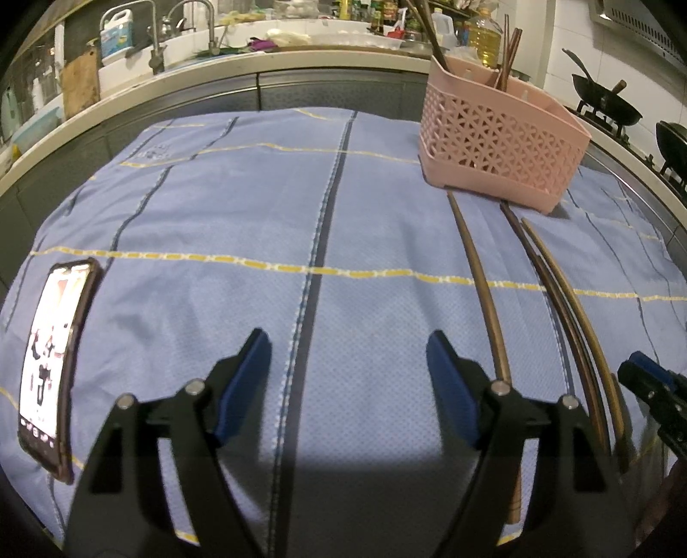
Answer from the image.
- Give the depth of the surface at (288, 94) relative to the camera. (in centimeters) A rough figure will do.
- The camera is 49cm from the surface at (288, 94).
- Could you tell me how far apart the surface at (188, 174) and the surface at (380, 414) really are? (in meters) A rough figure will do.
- approx 0.25m
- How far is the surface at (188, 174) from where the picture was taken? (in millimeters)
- Its depth is about 207mm.
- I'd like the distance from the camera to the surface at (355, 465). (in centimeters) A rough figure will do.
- That's 9cm.
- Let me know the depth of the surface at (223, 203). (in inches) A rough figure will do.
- Roughly 7in.
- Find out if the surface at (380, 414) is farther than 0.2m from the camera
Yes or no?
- No
